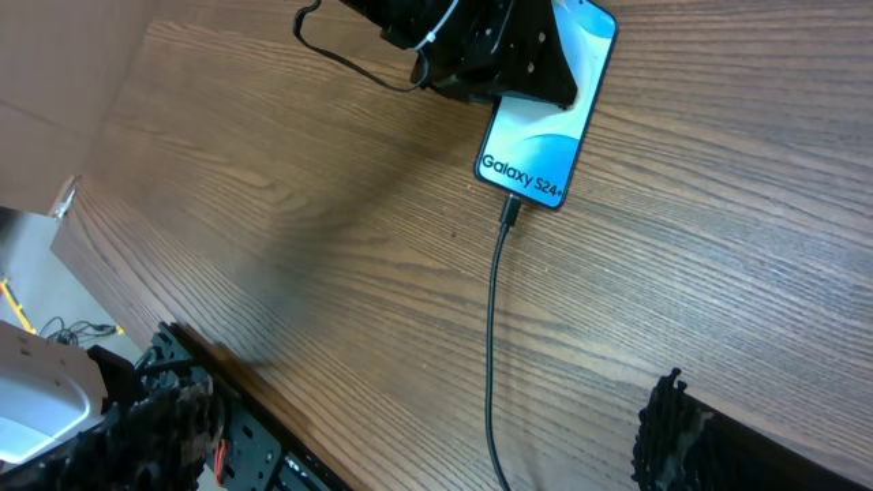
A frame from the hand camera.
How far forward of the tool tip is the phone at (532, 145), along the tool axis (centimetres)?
around 26.6 cm
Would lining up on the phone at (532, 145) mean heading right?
yep
